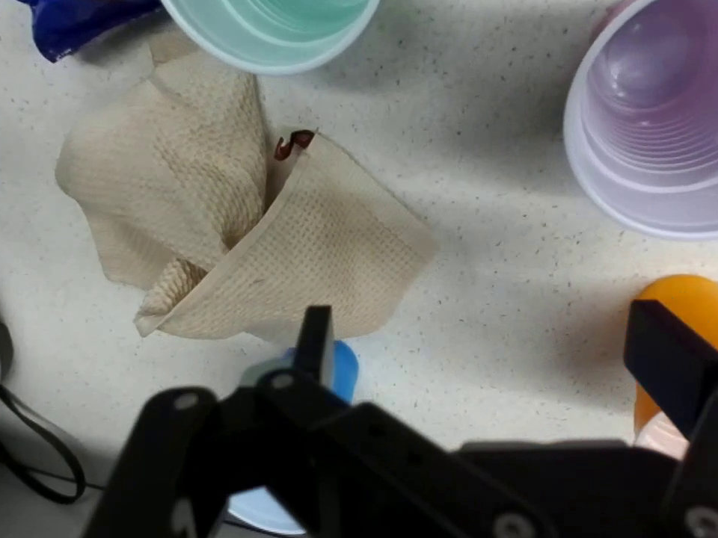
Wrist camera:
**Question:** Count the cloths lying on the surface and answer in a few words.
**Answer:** one cloth

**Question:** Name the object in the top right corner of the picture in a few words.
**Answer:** a light purple plastic cup

**Question:** how far away is pixel [434, 449] from the camera in this shot
Roughly is fine. Don't use digits.
**Answer:** nine centimetres

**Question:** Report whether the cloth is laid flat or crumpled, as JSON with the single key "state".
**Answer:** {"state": "crumpled"}

**Question:** Is the spot seen at [705, 314] at a shallower depth than pixel [654, 394]? Write 1 for yes and 0 for no.
**Answer:** 0

**Question:** Depth-wise, which is further back, the crumpled beige cloth seen at [335, 255] or the spot seen at [346, 368]?
**Answer:** the spot seen at [346, 368]

